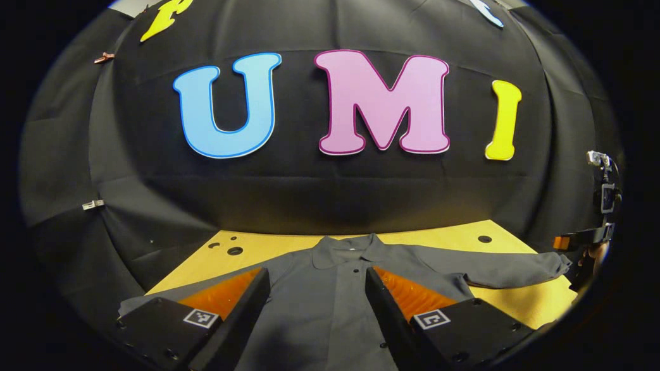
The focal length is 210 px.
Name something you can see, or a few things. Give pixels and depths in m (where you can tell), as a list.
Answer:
- black cloth wall [307, 196]: 0.569 m
- yellow table [522, 303]
- collar [344, 251]: 0.555 m

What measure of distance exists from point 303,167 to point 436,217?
17.58 inches

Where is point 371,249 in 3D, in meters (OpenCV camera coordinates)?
(0.122, 0.209, 0.551)

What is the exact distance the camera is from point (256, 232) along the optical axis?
2.219 feet

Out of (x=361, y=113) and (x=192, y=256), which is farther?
(x=192, y=256)

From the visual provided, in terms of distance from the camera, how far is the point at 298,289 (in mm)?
412

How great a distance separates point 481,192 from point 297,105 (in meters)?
0.633

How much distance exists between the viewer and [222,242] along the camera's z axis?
62.1 cm

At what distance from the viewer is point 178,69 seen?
0.388 meters

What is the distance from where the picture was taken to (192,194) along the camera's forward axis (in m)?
0.581

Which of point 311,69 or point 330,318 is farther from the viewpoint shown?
point 311,69

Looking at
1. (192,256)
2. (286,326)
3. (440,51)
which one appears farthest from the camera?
(192,256)

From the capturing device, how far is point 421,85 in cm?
39.8

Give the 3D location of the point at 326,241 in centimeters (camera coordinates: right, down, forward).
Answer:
(-0.8, 19.5, 59.5)

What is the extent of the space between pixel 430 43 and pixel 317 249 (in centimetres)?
73.2

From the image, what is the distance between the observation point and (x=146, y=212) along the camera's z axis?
541 millimetres

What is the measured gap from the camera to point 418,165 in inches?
19.53

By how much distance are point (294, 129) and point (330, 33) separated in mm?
306
